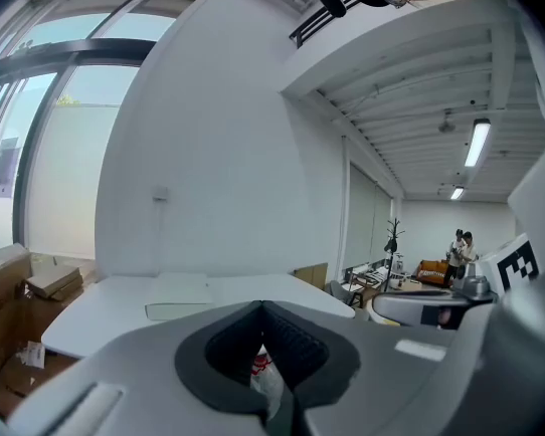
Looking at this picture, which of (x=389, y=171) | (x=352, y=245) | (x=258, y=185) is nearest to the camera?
(x=258, y=185)

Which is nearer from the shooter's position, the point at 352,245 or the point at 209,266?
the point at 209,266

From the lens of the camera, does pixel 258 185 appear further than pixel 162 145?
Yes

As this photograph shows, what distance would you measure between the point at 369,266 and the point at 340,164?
2.712m

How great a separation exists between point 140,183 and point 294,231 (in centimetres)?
121.5

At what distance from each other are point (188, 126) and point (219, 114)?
25.8cm

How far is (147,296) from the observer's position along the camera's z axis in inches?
19.11

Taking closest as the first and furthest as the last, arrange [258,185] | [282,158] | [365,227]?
[258,185], [282,158], [365,227]

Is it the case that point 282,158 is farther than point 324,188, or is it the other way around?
point 324,188

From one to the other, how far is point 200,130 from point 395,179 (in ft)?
16.086

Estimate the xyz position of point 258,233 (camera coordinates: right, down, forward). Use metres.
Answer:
(-0.104, 0.119, 1.153)

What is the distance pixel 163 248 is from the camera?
75.8 cm

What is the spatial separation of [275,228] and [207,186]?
2.022 ft

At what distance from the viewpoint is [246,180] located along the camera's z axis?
43.18 inches

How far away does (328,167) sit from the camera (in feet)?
5.748

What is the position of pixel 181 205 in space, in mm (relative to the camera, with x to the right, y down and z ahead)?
(-545, -82, 829)

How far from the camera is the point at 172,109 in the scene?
0.767m

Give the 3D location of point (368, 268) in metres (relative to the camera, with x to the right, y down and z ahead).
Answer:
(2.320, 1.186, 3.219)

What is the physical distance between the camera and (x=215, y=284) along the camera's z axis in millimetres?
754

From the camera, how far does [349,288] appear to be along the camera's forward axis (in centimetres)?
203.1

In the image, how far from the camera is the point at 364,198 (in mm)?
2875

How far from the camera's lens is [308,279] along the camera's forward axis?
1435 mm

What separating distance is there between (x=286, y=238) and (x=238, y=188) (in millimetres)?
590
